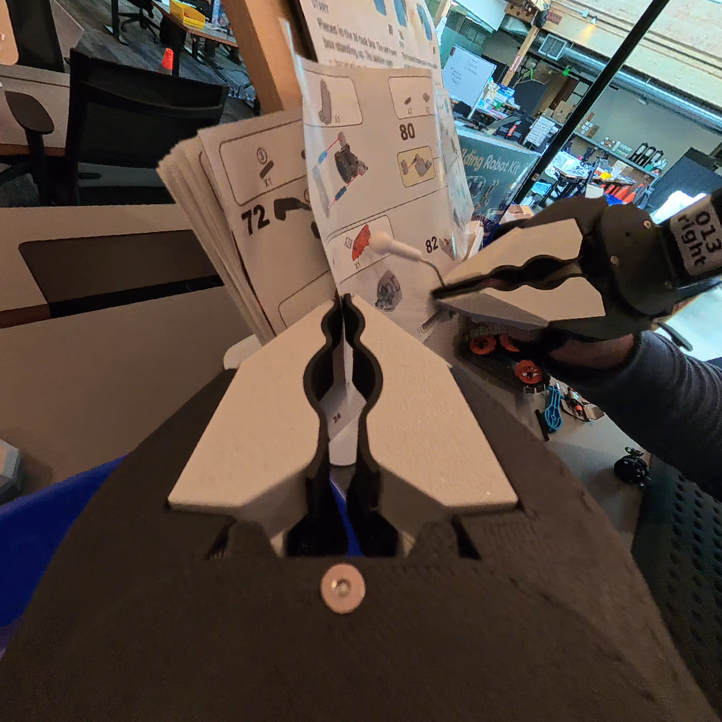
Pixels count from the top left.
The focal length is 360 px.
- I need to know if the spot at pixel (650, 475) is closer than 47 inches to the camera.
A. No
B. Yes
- B.
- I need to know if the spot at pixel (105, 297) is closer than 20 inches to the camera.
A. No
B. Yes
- B.
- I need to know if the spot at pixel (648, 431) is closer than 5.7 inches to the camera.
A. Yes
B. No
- B.
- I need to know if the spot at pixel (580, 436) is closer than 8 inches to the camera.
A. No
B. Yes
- A.
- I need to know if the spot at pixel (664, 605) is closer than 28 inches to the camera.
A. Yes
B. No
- A.
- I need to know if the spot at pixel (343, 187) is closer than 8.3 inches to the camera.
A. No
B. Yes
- B.
